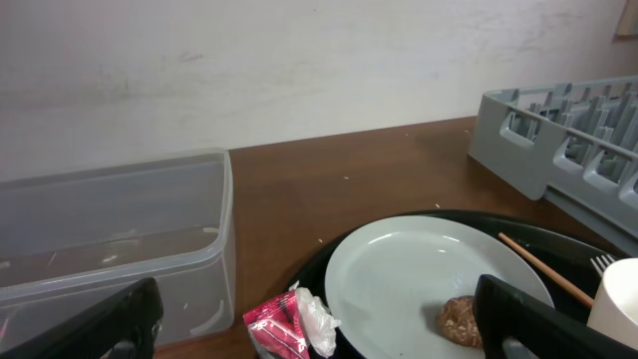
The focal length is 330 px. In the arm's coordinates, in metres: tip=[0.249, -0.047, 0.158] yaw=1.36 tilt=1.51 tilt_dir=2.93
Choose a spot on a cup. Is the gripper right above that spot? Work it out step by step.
Cup: pixel (612, 320)
Going straight down, the gripper lands: below the image
Gap right in the image ~ 0.166 m
Gap up in the image ~ 0.056 m
Image right, in the arm's axes = (cos(yaw), sin(yaw)) = (cos(1.36), sin(1.36)) = (0.209, 0.978)
Image up, in the arm's axes = (-sin(yaw), cos(yaw)) = (-0.978, 0.209)
Move = gap right * image right + gap up * image up = 0.166 * (0.209, 0.978) + 0.056 * (-0.978, 0.209) = (-0.020, 0.174) m
Target = tip + move = (0.249, -0.047) + (-0.020, 0.174) = (0.229, 0.127) m
Length of the move = sqrt((-0.020)**2 + 0.174**2) = 0.175 m
Lined up (within 0.02 m)? 0.175 >= 0.02, so no
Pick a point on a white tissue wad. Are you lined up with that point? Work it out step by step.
White tissue wad: pixel (320, 323)
Going straight down, the gripper lands: below the image
Gap right in the image ~ -0.005 m
Gap up in the image ~ 0.087 m
Image right, in the arm's axes = (cos(yaw), sin(yaw)) = (cos(1.36), sin(1.36)) = (0.209, 0.978)
Image up, in the arm's axes = (-sin(yaw), cos(yaw)) = (-0.978, 0.209)
Move = gap right * image right + gap up * image up = -0.005 * (0.209, 0.978) + 0.087 * (-0.978, 0.209) = (-0.086, 0.013) m
Target = tip + move = (0.249, -0.047) + (-0.086, 0.013) = (0.163, -0.034) m
Length of the move = sqrt((-0.086)**2 + 0.013**2) = 0.087 m
Lined up (within 0.02 m)? 0.087 >= 0.02, so no
